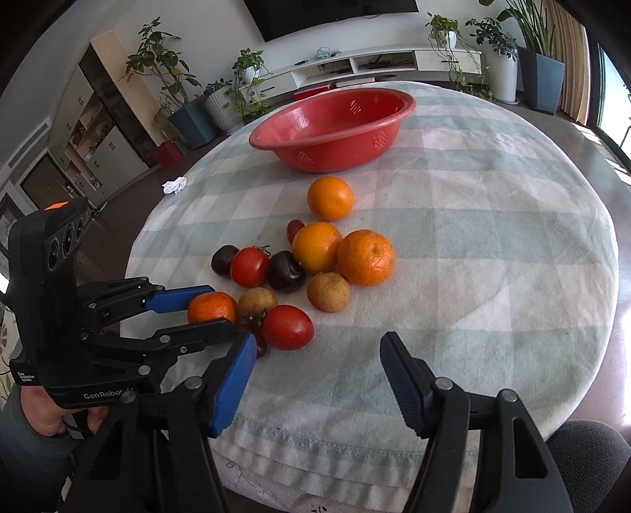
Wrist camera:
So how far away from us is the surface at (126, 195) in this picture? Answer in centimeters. 263.5cm.
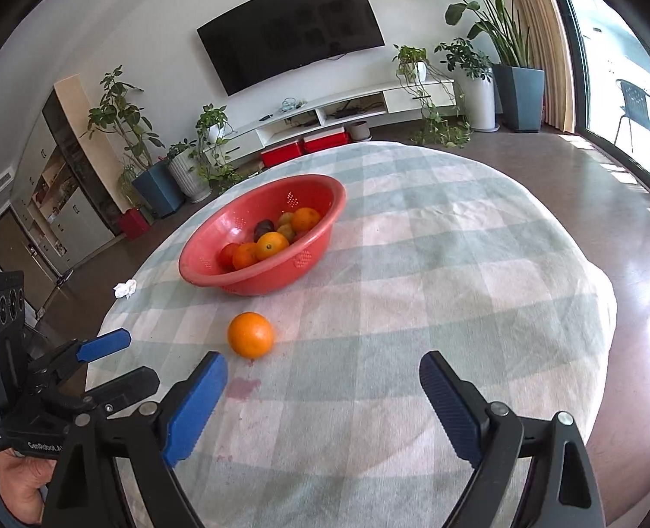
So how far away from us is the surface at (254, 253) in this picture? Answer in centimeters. 27.8cm.
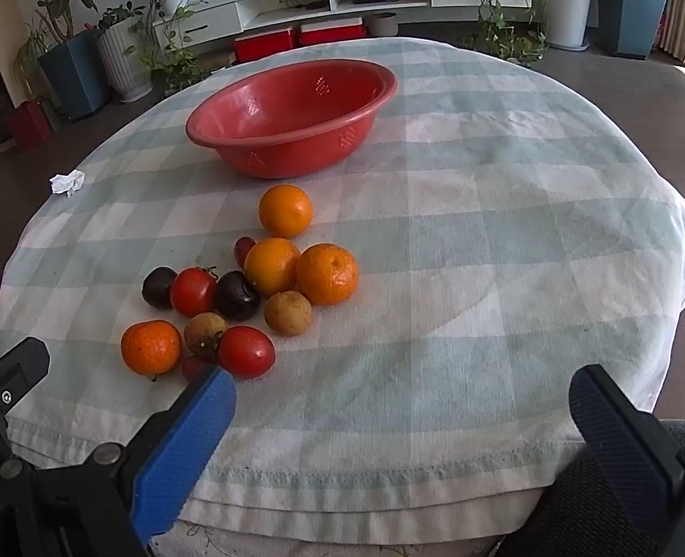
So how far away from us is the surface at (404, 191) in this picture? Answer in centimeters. 30.7cm.
